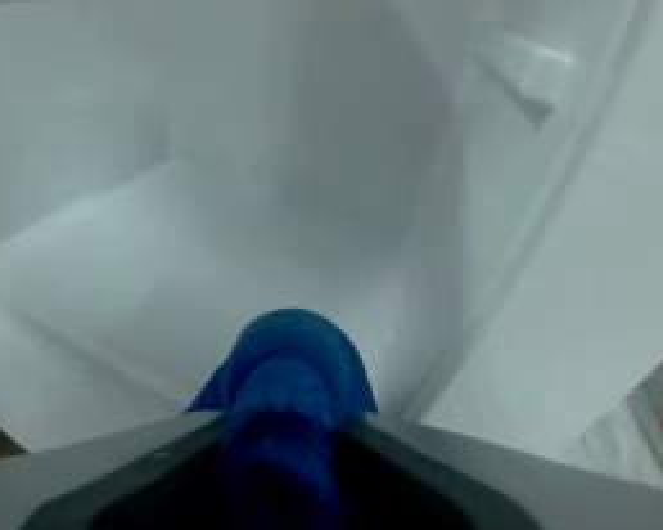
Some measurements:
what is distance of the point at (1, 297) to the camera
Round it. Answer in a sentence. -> It's about 18 centimetres away.
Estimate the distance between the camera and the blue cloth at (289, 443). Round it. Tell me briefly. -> 9 centimetres from the camera.
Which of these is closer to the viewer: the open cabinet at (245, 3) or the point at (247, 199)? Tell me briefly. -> the open cabinet at (245, 3)
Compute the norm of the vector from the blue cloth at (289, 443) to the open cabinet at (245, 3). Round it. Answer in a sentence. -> My estimate is 22 centimetres.
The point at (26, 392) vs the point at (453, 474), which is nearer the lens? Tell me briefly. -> Going with the point at (453, 474).
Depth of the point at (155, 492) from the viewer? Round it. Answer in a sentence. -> The camera is 7 centimetres from the point at (155, 492).
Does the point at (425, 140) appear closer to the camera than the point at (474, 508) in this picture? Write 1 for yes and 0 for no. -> 0
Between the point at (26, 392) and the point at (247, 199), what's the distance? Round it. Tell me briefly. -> Around 17 centimetres, point to point.
